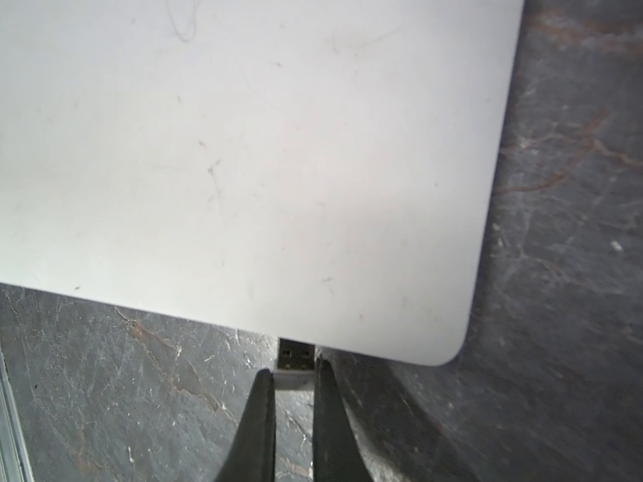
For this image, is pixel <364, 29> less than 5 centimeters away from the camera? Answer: no
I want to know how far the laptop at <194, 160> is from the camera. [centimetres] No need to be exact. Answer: The depth is 8 centimeters.
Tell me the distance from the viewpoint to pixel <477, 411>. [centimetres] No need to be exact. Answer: Maybe 10 centimeters.
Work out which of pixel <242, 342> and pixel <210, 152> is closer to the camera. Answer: Going with pixel <210, 152>.
